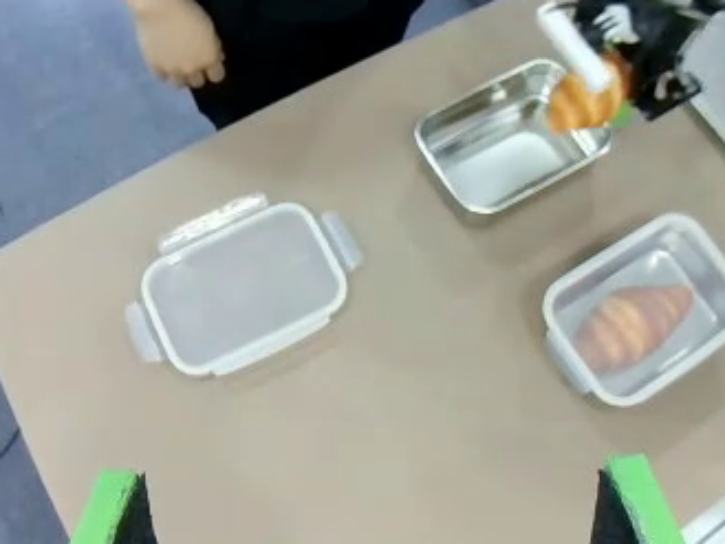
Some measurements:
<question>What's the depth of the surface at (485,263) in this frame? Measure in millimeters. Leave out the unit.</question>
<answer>789</answer>
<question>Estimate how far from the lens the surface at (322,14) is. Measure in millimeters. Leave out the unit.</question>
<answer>883</answer>
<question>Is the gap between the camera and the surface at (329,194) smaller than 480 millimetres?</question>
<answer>nope</answer>
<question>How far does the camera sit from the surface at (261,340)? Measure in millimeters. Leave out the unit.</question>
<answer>752</answer>
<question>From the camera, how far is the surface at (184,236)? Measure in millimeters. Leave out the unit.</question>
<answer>795</answer>
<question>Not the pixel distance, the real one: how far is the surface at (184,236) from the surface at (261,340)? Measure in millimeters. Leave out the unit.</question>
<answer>138</answer>
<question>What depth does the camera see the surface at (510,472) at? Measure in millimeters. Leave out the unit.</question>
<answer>713</answer>
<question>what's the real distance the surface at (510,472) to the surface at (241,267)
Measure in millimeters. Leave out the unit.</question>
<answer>326</answer>
